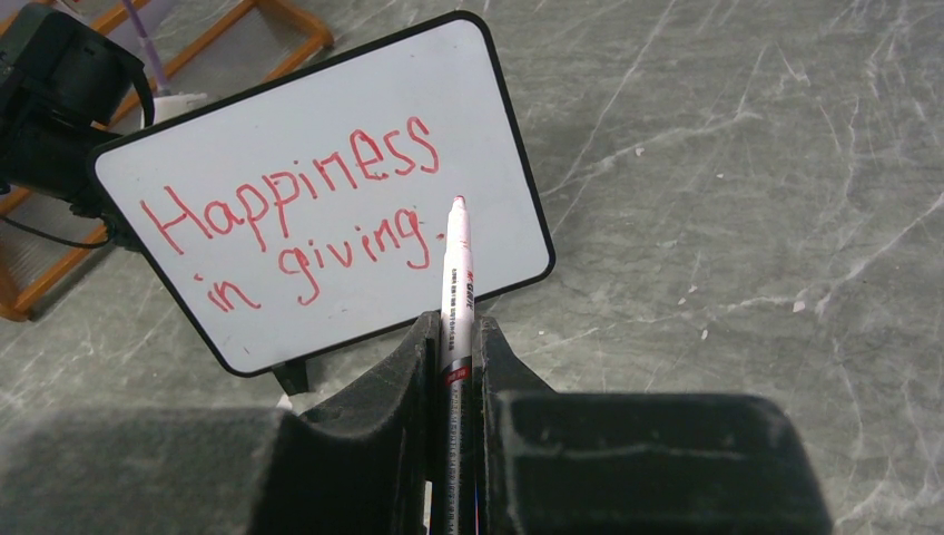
Question: How big is the whiteboard along its longest side?
A) 8.3 cm
B) 15.7 cm
C) 29.6 cm
D) 4.4 cm
Answer: C) 29.6 cm

Question: the whiteboard broader than 10 cm
A) No
B) Yes
Answer: B) Yes

Question: Looking at this photo, what's the depth of the marker?
A) 4.8 cm
B) 10.3 cm
Answer: B) 10.3 cm

